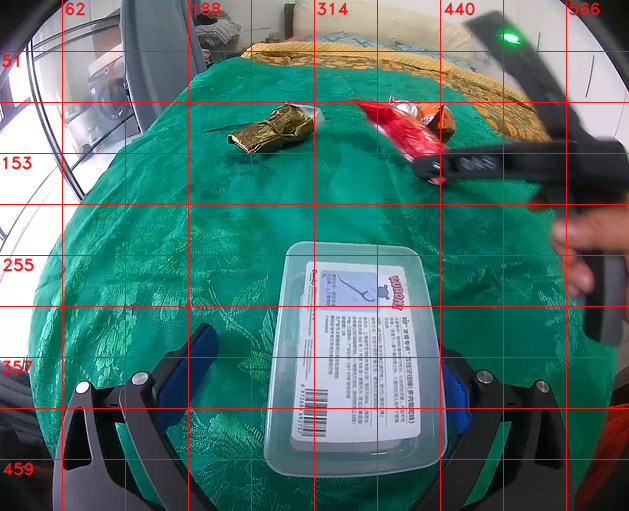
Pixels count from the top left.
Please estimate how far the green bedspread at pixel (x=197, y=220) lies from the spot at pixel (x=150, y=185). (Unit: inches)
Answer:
3.8 in.
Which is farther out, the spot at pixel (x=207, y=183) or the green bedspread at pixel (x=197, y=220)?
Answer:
The spot at pixel (x=207, y=183).
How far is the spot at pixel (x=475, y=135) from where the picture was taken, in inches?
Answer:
11.2 in.
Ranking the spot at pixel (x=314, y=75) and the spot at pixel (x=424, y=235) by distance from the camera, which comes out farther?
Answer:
The spot at pixel (x=314, y=75).
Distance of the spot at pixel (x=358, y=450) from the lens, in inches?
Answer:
2.2 in.
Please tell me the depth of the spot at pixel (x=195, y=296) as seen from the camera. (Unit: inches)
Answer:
4.8 in.
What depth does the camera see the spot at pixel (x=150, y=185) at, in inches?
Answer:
7.4 in.
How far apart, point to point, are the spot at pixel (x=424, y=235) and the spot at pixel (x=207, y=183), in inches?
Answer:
6.9 in.
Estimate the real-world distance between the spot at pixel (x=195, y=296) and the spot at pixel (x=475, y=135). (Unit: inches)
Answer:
16.9 in.
